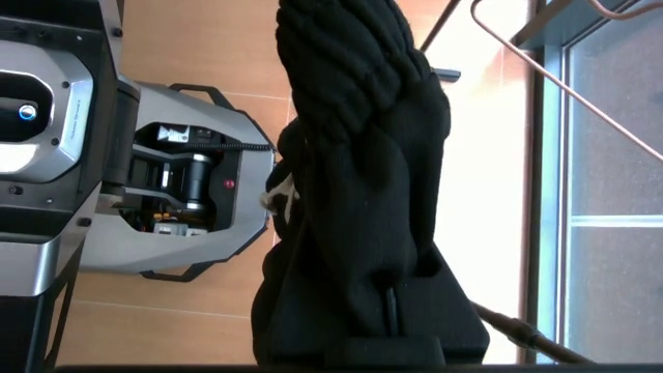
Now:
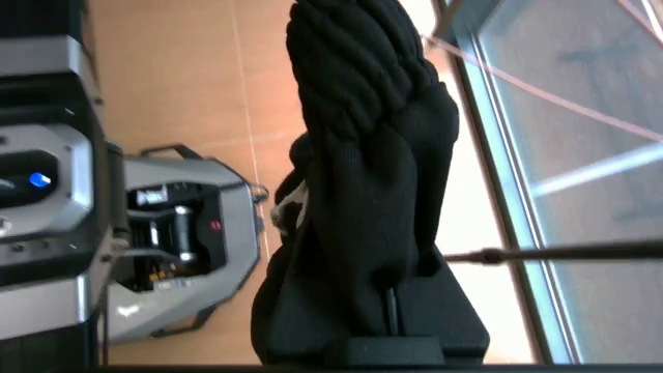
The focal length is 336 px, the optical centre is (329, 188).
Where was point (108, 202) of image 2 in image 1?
[103, 153]
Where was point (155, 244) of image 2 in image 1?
[164, 187]
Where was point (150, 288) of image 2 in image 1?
[151, 228]
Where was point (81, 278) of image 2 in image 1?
[47, 244]
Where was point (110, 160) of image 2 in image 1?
[118, 102]
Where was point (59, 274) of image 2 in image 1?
[24, 231]
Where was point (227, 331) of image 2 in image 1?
[217, 286]
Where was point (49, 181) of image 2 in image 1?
[38, 116]
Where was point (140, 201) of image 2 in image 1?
[160, 137]
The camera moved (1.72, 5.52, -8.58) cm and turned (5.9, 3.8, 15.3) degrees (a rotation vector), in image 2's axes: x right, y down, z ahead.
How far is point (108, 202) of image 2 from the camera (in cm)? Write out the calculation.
Same point in image 1: (103, 153)
Lens distortion: small
Corrected for the turn = (103, 153) rotated by (-5.9, -3.8, -15.3) degrees = (72, 254)
Shift in y = 254 − 202 = 52 px
Pixels from centre = 254 − 188 = 66 px
Depth = (focal length × move down − pixels from centre × move ahead) / shift = (336 × 5.52 − 66 × (-8.58)) / 52 = (1854.72 − (-566.28)) / 52 = 2421 / 52 = 46.6 cm
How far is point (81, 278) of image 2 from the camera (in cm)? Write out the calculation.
Same point in image 1: (47, 244)
Lens distortion: small
Corrected for the turn = (47, 244) rotated by (-5.9, -3.8, -15.3) degrees = (28, 368)
Shift in y = 368 − 278 = 90 px
Pixels from centre = 368 − 188 = 180 px
Depth = (focal length × move down − pixels from centre × move ahead) / shift = (336 × 5.52 − 180 × (-8.58)) / 90 = (1854.72 − (-1544.4)) / 90 = 3399.12 / 90 = 37.8 cm
